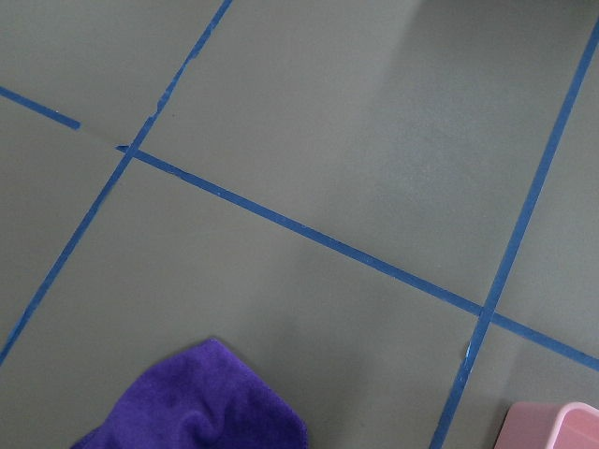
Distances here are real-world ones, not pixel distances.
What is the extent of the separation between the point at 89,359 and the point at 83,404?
40 millimetres

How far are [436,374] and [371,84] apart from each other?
30.5 centimetres

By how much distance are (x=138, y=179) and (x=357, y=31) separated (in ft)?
0.975

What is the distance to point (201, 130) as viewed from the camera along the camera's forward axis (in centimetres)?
47.5

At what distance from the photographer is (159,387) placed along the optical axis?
0.395 metres

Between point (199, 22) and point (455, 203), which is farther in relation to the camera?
point (199, 22)

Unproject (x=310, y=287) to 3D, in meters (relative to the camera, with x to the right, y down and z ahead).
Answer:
(0.009, 0.063, 0.420)

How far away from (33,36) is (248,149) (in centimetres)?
31.5

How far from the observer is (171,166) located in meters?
0.466

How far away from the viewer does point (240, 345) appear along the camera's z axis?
0.411 metres

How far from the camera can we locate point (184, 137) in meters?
0.474

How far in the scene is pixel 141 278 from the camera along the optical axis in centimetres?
43.4

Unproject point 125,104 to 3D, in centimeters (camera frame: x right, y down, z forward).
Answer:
(-19.8, -13.5, 49.0)

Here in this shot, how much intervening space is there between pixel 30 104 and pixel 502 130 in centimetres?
52.6

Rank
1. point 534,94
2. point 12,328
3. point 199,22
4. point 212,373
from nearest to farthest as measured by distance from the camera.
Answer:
point 212,373
point 12,328
point 534,94
point 199,22

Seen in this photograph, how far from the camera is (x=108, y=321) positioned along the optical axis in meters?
0.425

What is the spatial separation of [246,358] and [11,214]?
29.7cm

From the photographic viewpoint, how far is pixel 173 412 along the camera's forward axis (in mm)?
387

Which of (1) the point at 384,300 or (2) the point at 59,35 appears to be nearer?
(1) the point at 384,300

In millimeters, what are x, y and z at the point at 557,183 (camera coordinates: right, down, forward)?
(256, -39, 431)

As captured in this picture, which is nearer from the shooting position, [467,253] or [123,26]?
[467,253]

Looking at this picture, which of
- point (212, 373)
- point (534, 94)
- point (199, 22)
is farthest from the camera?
point (199, 22)

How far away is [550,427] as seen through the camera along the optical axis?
28.9cm
